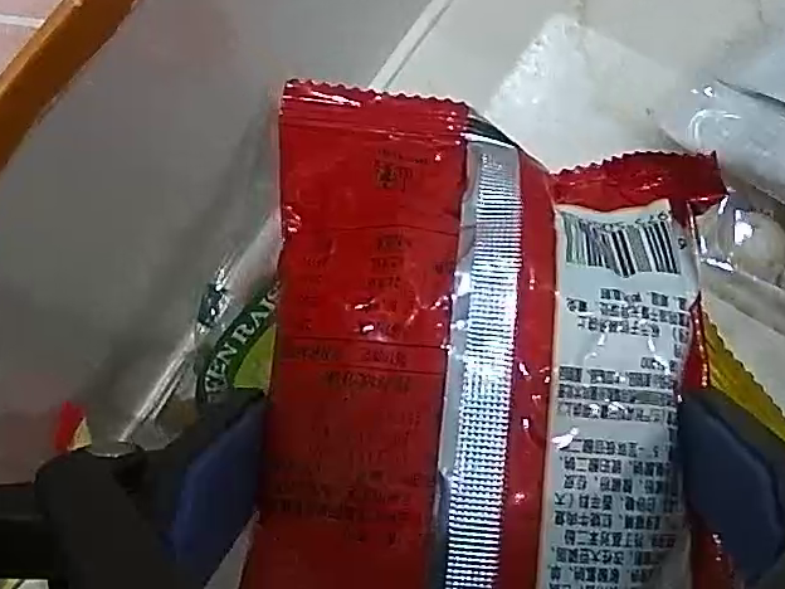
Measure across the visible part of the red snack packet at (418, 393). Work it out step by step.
Real span ≈ 6.1 cm
Endpoints: (271, 380), (673, 417)
Apparent span = √((673 − 271)² + (417 − 380)²) = 404 px
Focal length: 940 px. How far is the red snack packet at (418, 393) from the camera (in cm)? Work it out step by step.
Distance = focal length × real span ÷ apparent span = 940 × 6.1 ÷ 404 = 14.2 cm
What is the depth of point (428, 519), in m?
0.130
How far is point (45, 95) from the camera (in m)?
0.116
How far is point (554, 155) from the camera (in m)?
0.229
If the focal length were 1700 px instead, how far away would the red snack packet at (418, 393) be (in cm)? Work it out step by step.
Distance = focal length × real span ÷ apparent span = 1700 × 6.1 ÷ 404 = 25.7 cm
